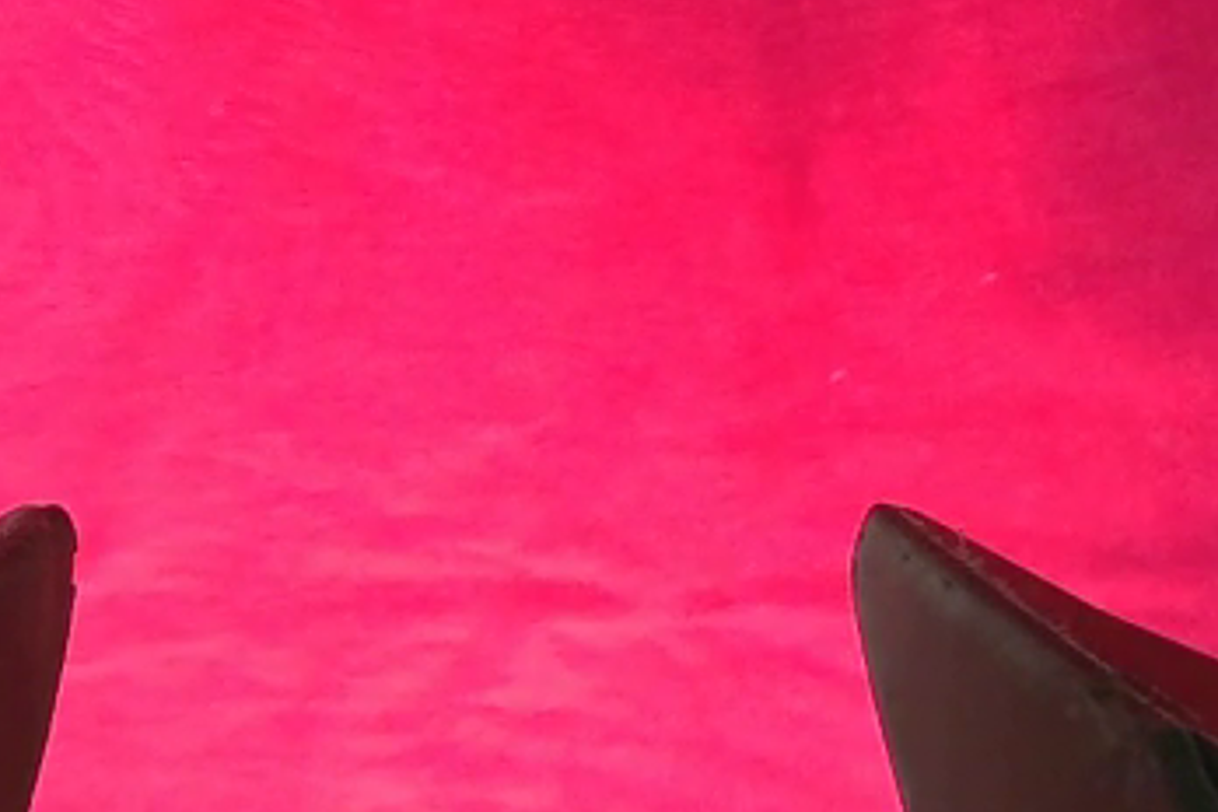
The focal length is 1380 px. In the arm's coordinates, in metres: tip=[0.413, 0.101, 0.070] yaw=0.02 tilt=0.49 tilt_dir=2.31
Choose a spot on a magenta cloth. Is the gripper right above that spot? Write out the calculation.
Magenta cloth: pixel (467, 71)
Where the gripper would land: (597, 309)
Gap right in the picture ≈ -0.018 m
Gap up in the picture ≈ 0.033 m
Picture right, in the arm's axes = (cos(yaw), sin(yaw)) = (cos(0.02), sin(0.02)) = (1.000, 0.020)
Picture up, in the arm's axes = (-sin(yaw), cos(yaw)) = (-0.020, 1.000)
Move = gap right × picture right + gap up × picture up = -0.018 × (1.000, 0.020) + 0.033 × (-0.020, 1.000) = (-0.019, 0.033) m
Target = tip + move = (0.413, 0.101) + (-0.019, 0.033) = (0.394, 0.134) m
Distance to move = √((-0.019)² + 0.033²) = 0.038 m
Lined up (within 0.02 m)? 0.038 ≥ 0.02, so no
